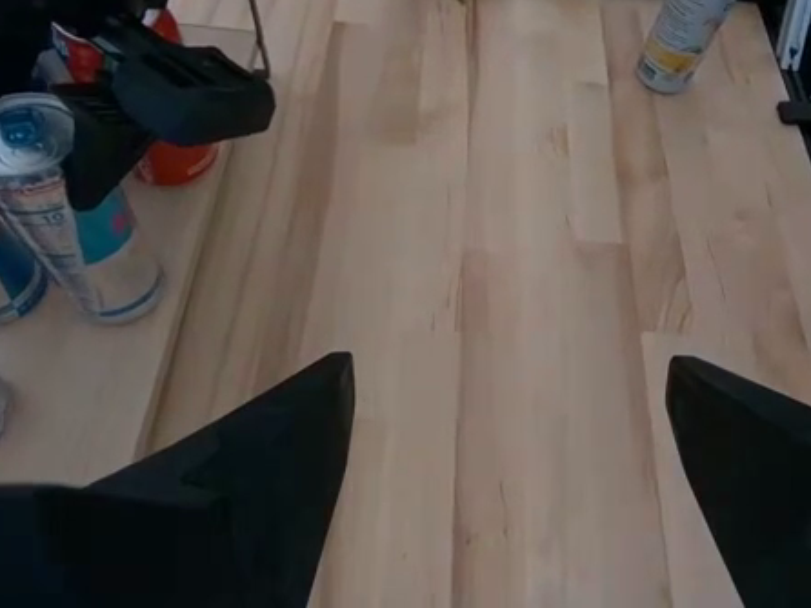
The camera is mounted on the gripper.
Q1. Pushing it away from the image centre, which direction does the silver lid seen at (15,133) go: left or right?
A1. left

Q2. Should the camera pan left to bring the silver lid to the centre of the shot?
A2. yes

